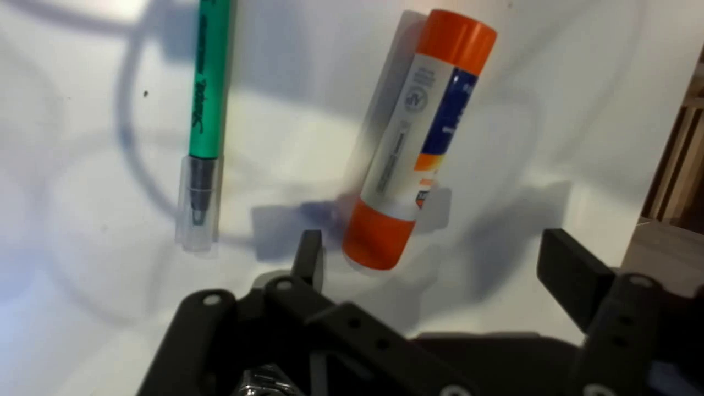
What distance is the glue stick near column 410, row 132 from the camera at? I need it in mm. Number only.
152
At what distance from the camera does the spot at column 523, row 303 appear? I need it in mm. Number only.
236
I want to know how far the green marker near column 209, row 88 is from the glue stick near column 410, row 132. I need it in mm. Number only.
74
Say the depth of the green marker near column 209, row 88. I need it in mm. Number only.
143
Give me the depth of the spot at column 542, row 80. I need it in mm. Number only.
183
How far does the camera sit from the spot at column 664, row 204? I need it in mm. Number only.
1137
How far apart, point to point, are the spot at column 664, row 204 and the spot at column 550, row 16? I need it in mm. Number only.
1249
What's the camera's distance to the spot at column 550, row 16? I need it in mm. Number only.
173
